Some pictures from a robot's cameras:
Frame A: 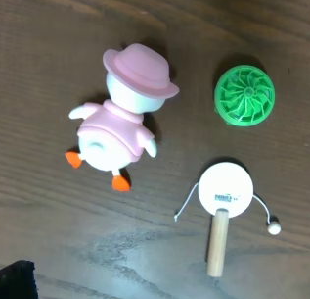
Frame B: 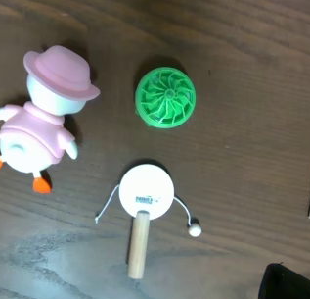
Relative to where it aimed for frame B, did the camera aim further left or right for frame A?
left
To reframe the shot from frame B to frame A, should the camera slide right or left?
left
